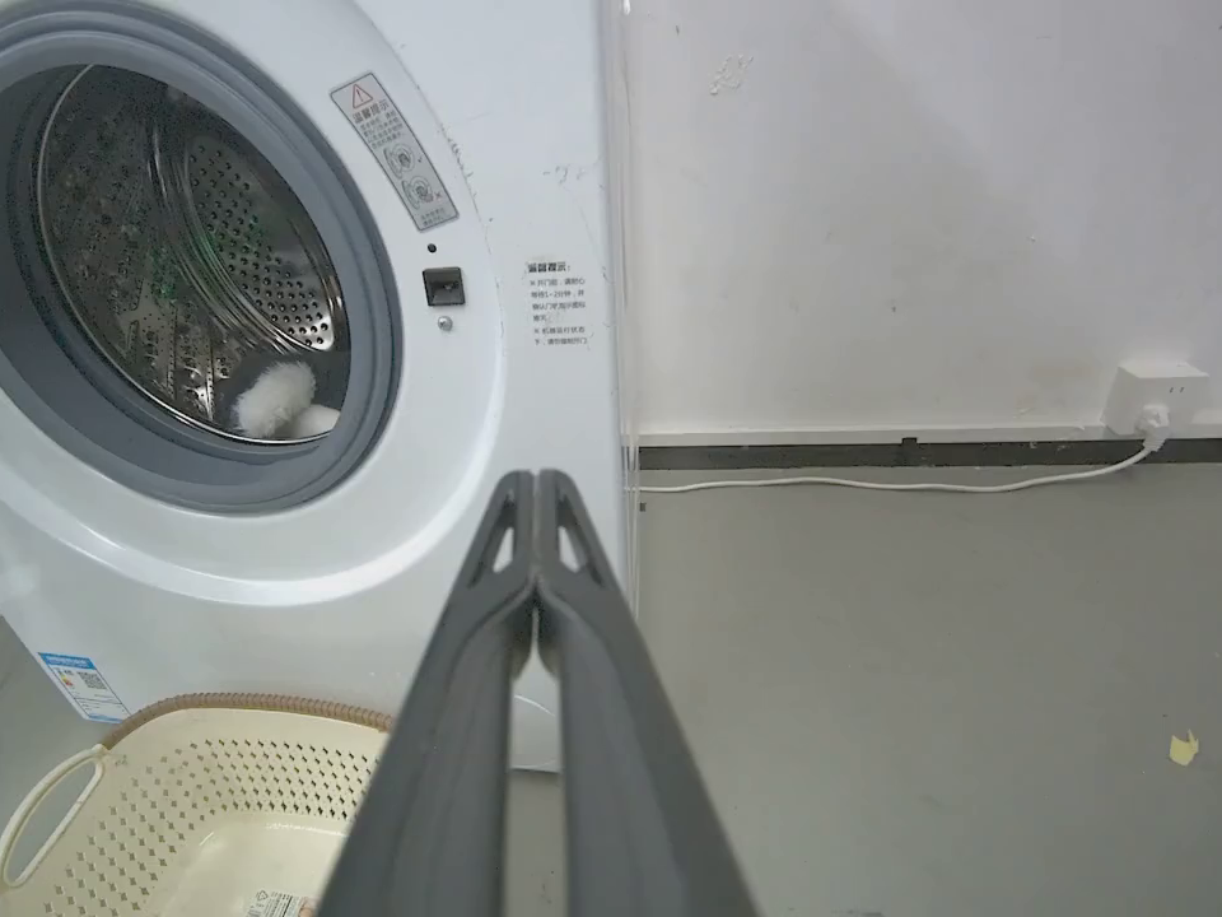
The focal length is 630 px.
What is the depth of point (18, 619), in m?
0.648
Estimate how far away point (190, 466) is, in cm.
56.9
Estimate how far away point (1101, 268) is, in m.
0.782
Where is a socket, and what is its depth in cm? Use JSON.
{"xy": [1166, 383], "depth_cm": 80.8}
